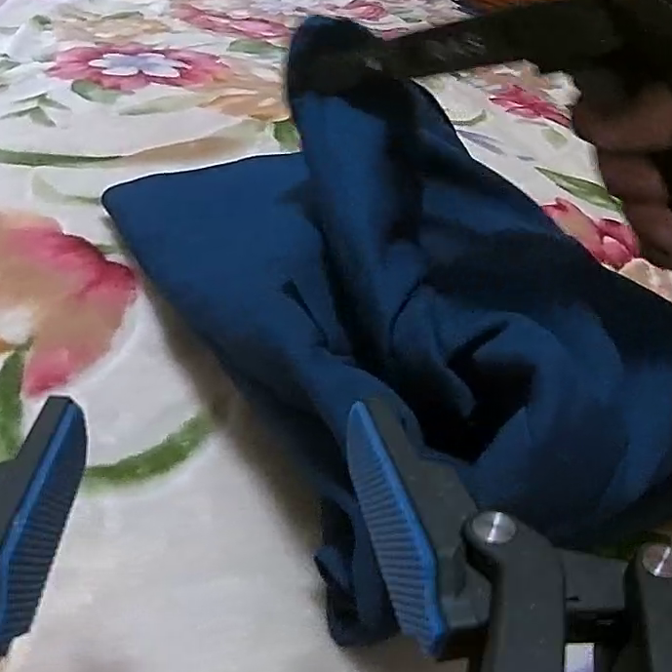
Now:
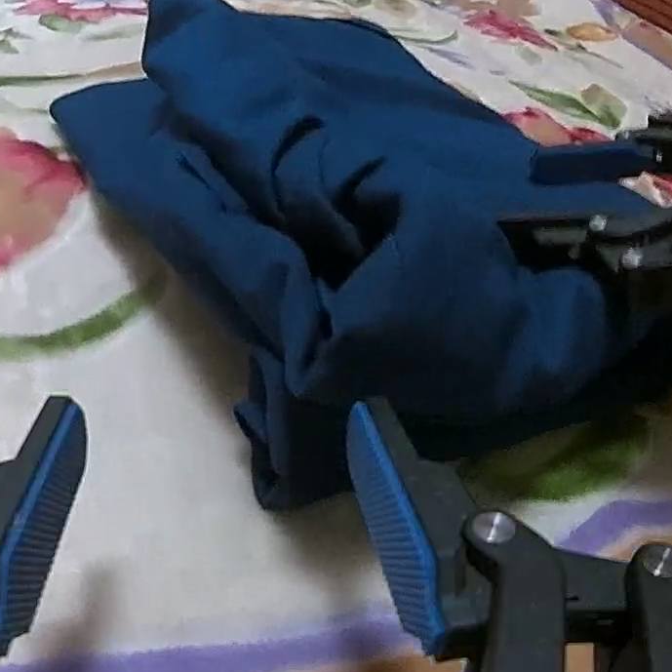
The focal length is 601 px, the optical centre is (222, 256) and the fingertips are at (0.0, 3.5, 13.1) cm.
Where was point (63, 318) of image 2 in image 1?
[128, 446]
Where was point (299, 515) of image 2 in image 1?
[378, 651]
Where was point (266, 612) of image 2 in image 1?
out of view
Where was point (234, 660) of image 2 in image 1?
out of view
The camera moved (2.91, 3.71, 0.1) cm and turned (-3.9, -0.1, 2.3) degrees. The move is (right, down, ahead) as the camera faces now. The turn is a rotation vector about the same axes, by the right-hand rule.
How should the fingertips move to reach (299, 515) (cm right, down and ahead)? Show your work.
Match in image 1: (378, 651)
Lens distortion: too large to triangulate
Depth ~ 16.4 cm
Right of the camera ~ 2.3 cm
Down from the camera ~ 7.6 cm
From the fingertips = (right, down, depth) - fingertips = (2.3, 7.6, 16.4) - (0.0, 3.5, 13.1) = (2.3, 4.1, 3.3) cm
Between the fingers? no
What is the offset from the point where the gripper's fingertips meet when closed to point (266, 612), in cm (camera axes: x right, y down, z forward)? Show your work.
Match in image 1: out of view, so can't triangulate
Depth ~ 13.5 cm
Right of the camera ~ 1.1 cm
Down from the camera ~ 9.2 cm
From the fingertips = (right, down, depth) - fingertips = (1.1, 9.2, 13.5) - (0.0, 3.5, 13.1) = (1.1, 5.7, 0.4) cm
Between the fingers? no
